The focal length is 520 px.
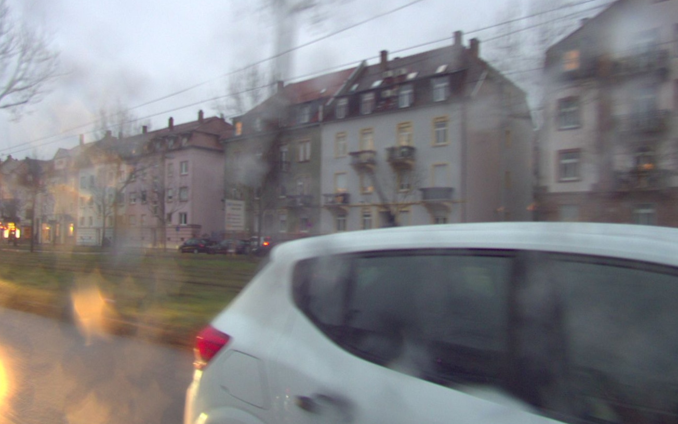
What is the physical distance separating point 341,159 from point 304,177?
4792 mm

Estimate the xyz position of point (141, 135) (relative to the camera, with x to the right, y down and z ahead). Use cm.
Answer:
(-1261, -469, 3233)

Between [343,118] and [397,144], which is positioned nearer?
[397,144]

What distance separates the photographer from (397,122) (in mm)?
43861

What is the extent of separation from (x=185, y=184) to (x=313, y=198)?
68.7 feet

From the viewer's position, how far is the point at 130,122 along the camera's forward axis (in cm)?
3169

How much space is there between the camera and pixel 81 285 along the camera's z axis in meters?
13.1

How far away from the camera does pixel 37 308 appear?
31.1 ft

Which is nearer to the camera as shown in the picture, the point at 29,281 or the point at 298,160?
the point at 29,281

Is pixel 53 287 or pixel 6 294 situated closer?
pixel 6 294

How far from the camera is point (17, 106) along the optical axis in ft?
50.4

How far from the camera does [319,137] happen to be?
49179mm

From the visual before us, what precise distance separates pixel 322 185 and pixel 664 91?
88.4 feet

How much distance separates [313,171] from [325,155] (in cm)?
199

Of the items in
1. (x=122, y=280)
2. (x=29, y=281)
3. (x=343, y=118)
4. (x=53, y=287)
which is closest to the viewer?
(x=53, y=287)

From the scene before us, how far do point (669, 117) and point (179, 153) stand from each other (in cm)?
5043

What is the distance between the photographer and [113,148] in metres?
31.1

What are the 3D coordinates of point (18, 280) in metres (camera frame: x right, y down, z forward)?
(-8.76, 1.82, 13.66)

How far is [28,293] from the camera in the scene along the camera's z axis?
10086 mm

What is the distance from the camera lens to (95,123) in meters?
32.0

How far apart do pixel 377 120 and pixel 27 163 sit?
28.7 meters

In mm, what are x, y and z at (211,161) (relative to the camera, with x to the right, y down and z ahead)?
(-15908, -6077, 63733)

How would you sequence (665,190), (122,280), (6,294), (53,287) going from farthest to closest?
(665,190) → (122,280) → (53,287) → (6,294)
